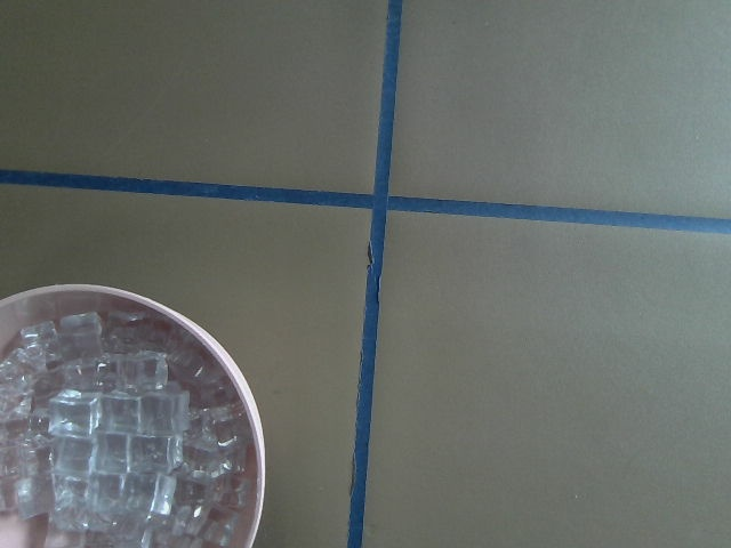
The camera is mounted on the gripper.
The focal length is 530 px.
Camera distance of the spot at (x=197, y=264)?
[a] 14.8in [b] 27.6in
a
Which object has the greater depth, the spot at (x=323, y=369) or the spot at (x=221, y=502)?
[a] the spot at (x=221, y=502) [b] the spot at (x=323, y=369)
b
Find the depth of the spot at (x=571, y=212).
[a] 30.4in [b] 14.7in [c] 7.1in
b
